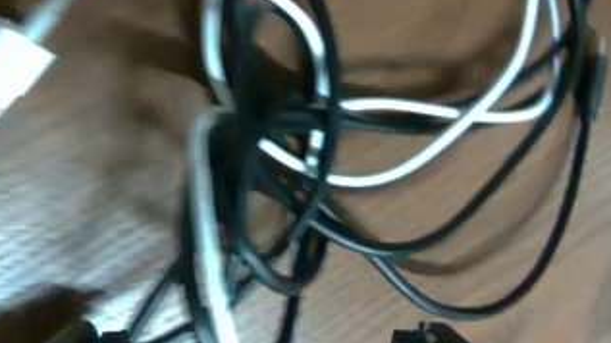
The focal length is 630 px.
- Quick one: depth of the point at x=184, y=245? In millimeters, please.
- about 184 mm
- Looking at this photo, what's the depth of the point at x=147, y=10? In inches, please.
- about 6.5 in
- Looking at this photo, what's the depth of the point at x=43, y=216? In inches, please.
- about 6.3 in
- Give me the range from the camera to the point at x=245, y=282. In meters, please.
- about 0.194 m
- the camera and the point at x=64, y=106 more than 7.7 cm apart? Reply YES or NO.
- YES
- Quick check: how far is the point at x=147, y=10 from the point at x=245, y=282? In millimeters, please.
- about 86 mm
